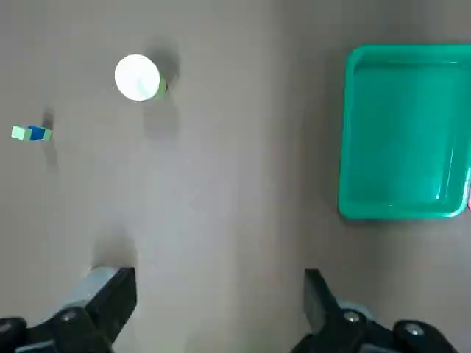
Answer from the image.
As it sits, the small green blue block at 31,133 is 3.0 inches tall.
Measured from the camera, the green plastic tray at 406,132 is 22.7 inches away.
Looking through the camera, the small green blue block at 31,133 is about 20.7 inches away.
